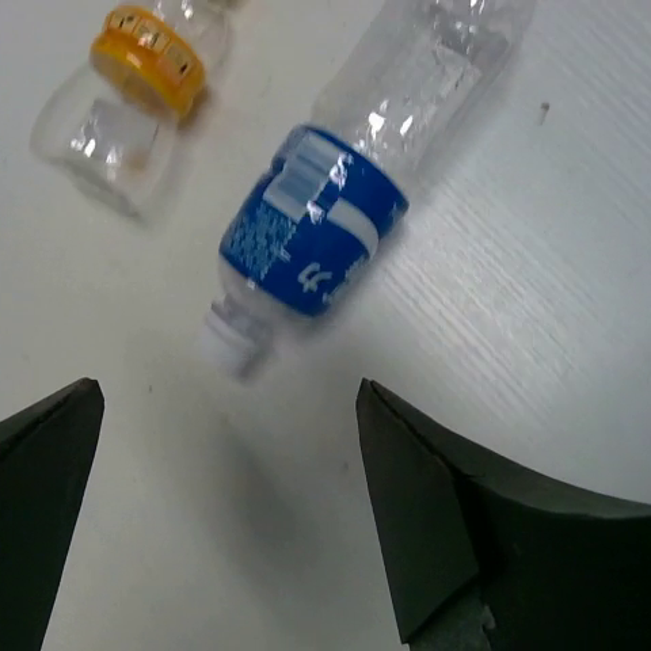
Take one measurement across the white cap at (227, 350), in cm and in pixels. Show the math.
Real size ≈ 2.0 cm
Endpoints: (218, 367), (239, 330)
Size in the image = √((239 − 218)² + (367 − 330)²) = 43 px
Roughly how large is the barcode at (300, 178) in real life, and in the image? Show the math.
Real size ≈ 3.3 cm
Endpoints: (280, 210), (326, 141)
Size in the image = √((326 − 280)² + (210 − 141)²) = 83 px
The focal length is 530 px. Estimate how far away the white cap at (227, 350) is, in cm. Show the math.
Distance = focal length × real size ÷ size in the image = 530 × 2.0 ÷ 43 = 24.7 cm
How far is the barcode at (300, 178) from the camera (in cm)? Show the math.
Distance = focal length × real size ÷ size in the image = 530 × 3.3 ÷ 83 = 21.1 cm
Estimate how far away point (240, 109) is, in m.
0.29
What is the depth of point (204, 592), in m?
0.30
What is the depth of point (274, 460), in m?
0.29
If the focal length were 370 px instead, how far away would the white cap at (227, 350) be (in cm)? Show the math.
Distance = focal length × real size ÷ size in the image = 370 × 2.0 ÷ 43 = 17.2 cm
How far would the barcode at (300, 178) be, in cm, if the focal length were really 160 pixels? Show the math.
Distance = focal length × real size ÷ size in the image = 160 × 3.3 ÷ 83 = 6.4 cm
